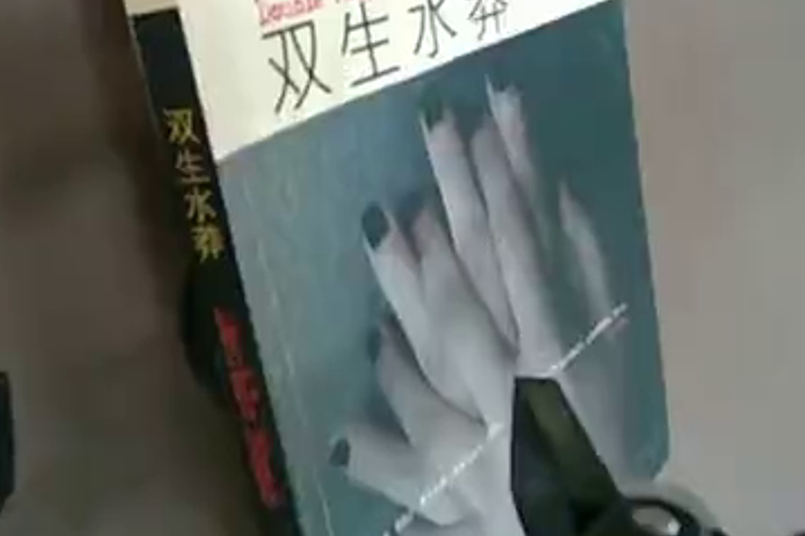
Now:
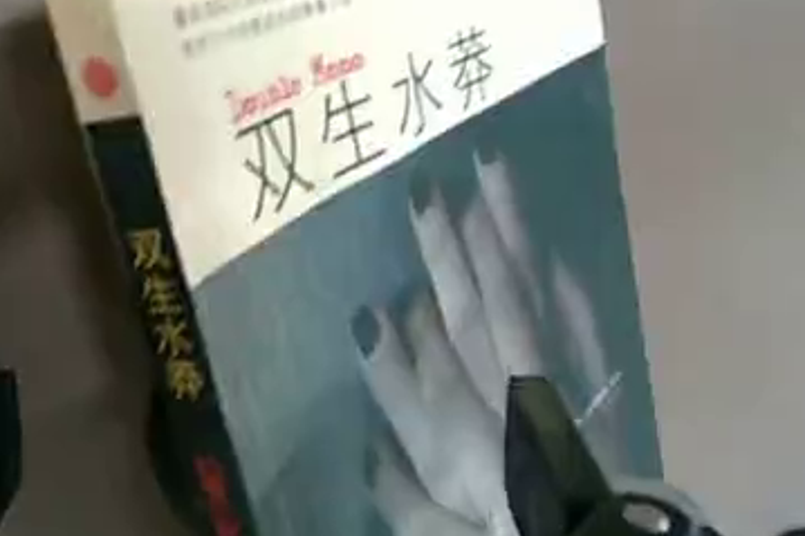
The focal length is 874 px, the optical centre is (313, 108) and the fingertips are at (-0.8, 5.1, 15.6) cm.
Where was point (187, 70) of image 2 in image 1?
out of view
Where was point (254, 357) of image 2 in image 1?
[270, 229]
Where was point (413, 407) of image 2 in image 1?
[416, 299]
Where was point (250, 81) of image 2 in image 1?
out of view
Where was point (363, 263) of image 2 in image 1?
[375, 164]
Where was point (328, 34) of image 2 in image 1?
out of view
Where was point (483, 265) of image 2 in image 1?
[490, 183]
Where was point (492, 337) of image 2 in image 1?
[495, 249]
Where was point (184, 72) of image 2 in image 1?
out of view
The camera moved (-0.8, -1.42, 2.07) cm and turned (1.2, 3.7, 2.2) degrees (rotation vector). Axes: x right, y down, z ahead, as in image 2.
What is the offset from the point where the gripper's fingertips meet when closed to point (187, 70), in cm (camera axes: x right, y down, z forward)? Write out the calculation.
Same point in image 1: out of view, so can't triangulate
Depth: about 13.7 cm
Right of the camera = (x - centre x) * depth / focal length = (187 - 313) * 13.7 / 874 = -2.0 cm
Down from the camera = (y - centre y) * depth / focal length = (70 - 108) * 13.7 / 874 = -0.6 cm
Offset = (right, down, depth) - fingertips = (-2.0, -0.6, 13.7) - (-0.8, 5.1, 15.6) = (-1.2, -5.7, -1.9) cm
If I closed now, would that point be between the fingertips? no
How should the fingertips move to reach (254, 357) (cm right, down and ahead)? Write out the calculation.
Same point in image 1: (270, 229)
Lens distortion: small
Corrected for the turn = (270, 229) rotated by (-1.2, -3.7, -2.2) degrees = (218, 251)
Shift in y = 251 - 357 = -106 px
Pixels from centre = 251 - 108 = 143 px
Depth = (focal length * move down - pixels from centre * move ahead) / shift = (874 * (-1.42) - 143 * 2.07) / (-106) = (-1241.08 - 296.01) / (-106) = -1537.09 / (-106) = 14.5 cm
Right of the camera = (x - centre x) * depth / focal length = (254 - 313) * 14.5 / 874 = -1.0 cm
Down from the camera = (y - centre y) * depth / focal length = (357 - 108) * 14.5 / 874 = 4.1 cm
Offset = (right, down, depth) - fingertips = (-1.0, 4.1, 14.5) - (-0.8, 5.1, 15.6) = (-0.2, -1.0, -1.1) cm
If I closed now, would that point be between the fingertips? maybe
